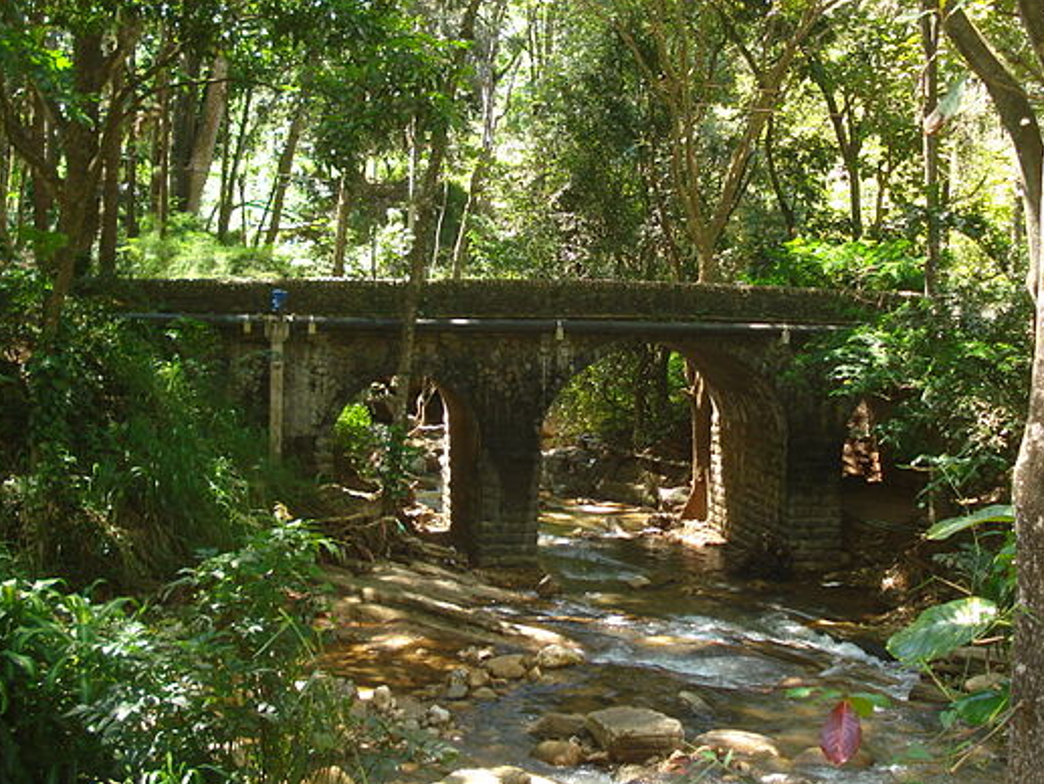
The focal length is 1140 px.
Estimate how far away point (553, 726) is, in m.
6.840
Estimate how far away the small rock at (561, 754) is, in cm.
642.6
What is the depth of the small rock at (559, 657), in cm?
856.2
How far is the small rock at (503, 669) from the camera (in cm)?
801.6
